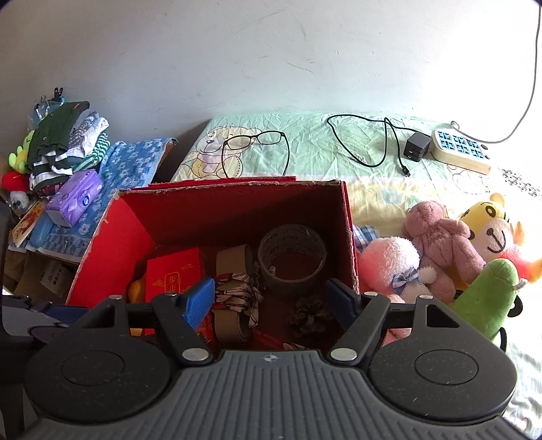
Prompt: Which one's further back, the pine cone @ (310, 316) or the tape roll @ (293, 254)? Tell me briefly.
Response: Farther: the tape roll

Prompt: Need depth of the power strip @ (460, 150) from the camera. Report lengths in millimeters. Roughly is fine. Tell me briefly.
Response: About 436 millimetres.

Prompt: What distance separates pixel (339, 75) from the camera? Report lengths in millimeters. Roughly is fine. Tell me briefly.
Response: It's 542 millimetres away.

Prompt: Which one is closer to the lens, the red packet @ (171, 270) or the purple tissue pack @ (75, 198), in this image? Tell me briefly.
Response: I'd say the red packet.

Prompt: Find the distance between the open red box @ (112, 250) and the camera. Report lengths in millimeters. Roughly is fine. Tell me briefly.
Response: About 285 millimetres.

